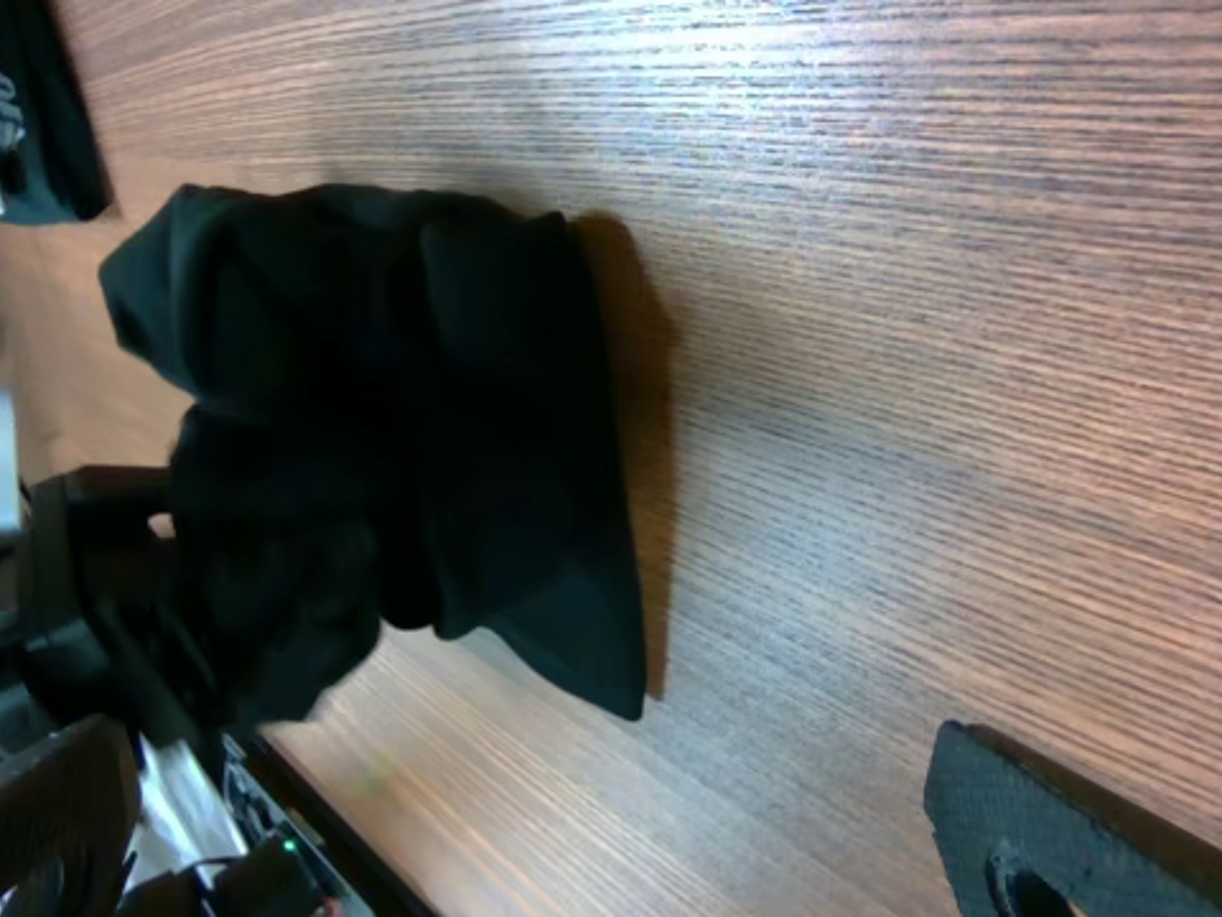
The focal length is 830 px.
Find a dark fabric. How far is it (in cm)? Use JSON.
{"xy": [367, 317], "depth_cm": 22.8}
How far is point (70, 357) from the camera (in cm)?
65.3
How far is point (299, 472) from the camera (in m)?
0.234
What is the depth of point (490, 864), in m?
0.423
